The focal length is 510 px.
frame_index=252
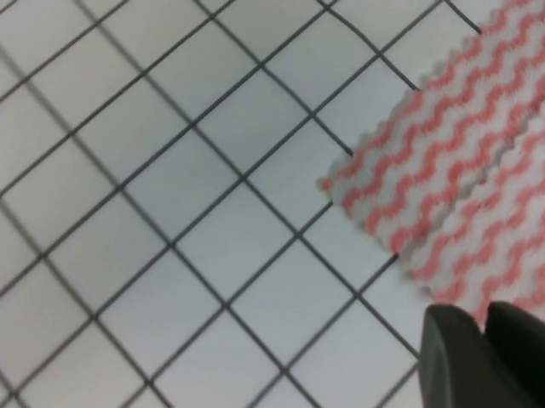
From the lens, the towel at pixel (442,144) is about 0.261m away.
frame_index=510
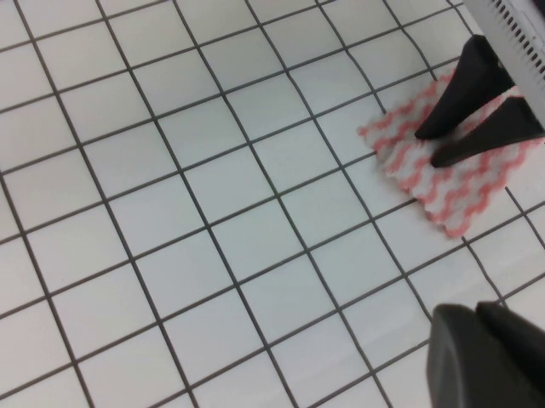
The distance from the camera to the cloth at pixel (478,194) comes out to 0.345m.
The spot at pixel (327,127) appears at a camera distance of 0.353m.
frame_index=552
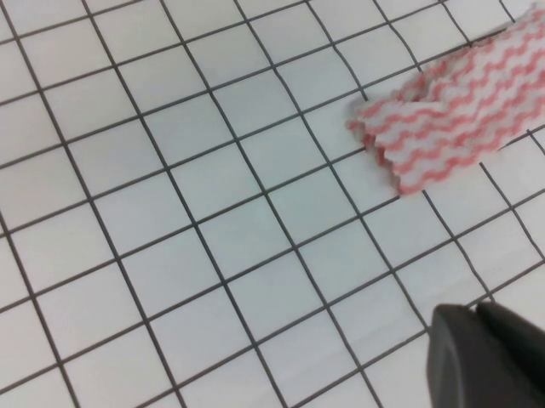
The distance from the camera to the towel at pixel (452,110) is 0.361m.
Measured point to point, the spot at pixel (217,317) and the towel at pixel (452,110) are 0.215m apart.
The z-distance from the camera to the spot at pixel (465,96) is 0.367m.
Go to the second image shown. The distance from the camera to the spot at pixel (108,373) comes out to 0.284m.
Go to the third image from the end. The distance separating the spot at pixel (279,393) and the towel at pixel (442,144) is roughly 0.146m.
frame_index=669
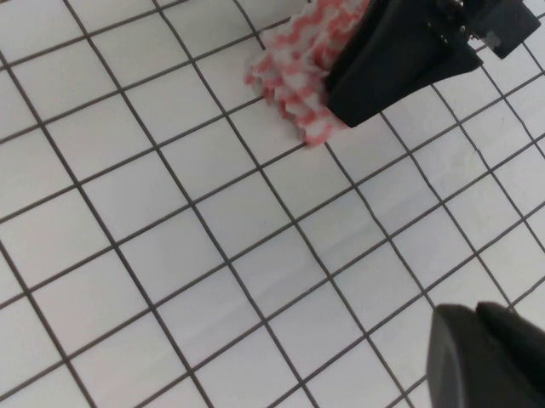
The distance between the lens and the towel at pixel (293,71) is 0.333m.
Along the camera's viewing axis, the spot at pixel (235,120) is 0.325m out.
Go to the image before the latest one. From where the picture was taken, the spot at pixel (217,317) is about 0.300m away.
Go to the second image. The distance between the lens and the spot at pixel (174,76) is 0.353m.
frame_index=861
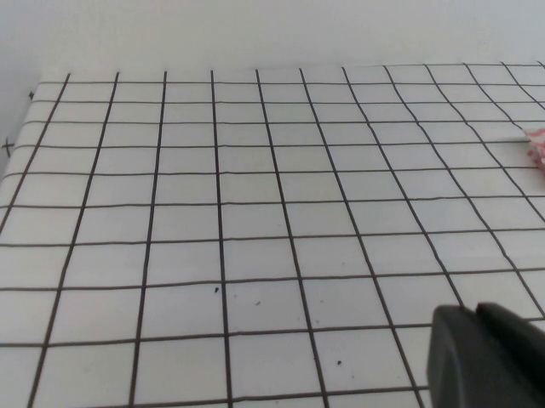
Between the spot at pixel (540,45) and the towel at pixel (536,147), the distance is 0.216m.
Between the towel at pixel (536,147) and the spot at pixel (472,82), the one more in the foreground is the towel at pixel (536,147).
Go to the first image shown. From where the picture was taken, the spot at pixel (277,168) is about 0.267m away.
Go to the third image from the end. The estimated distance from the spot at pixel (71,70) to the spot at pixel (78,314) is 0.161m.
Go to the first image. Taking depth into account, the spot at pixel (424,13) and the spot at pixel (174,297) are 0.204m apart.
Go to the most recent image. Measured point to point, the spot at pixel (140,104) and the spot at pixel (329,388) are 0.343m apart.
